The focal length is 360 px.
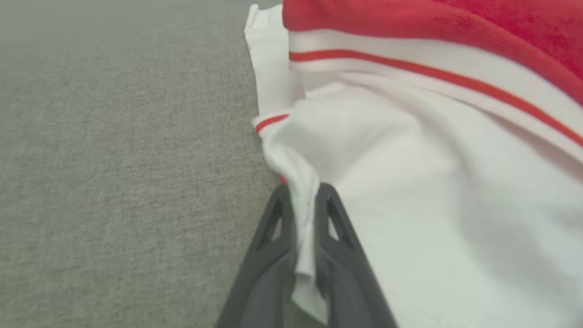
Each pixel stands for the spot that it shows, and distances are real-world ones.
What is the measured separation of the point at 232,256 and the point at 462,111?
94 mm

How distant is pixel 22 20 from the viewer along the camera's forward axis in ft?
1.732

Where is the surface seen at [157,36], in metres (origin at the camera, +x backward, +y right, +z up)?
(-0.245, -0.089, 0.085)

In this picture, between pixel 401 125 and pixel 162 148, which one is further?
pixel 162 148

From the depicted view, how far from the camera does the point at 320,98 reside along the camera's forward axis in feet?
0.474

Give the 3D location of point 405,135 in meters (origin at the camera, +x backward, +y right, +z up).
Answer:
(-0.126, 0.041, 0.010)

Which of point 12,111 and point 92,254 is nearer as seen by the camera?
point 92,254

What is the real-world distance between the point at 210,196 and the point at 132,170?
3.9 cm

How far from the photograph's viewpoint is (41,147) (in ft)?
0.558

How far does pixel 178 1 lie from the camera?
0.533 meters

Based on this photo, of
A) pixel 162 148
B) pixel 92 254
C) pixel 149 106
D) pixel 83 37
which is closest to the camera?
pixel 92 254

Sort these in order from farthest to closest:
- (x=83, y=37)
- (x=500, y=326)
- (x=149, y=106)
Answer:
(x=83, y=37) > (x=149, y=106) > (x=500, y=326)

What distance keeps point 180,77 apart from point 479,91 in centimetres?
15.1

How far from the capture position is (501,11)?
0.415 feet

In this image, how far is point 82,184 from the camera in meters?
0.151

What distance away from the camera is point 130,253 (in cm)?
12.6

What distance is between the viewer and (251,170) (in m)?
0.146

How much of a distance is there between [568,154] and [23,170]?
21.0 cm

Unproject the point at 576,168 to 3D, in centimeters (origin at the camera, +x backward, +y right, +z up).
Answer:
(-10.5, 8.8, -0.1)

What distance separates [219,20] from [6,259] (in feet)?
0.615

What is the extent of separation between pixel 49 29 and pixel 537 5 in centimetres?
62.3

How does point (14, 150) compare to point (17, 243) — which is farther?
point (14, 150)

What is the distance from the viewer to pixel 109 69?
0.218 meters
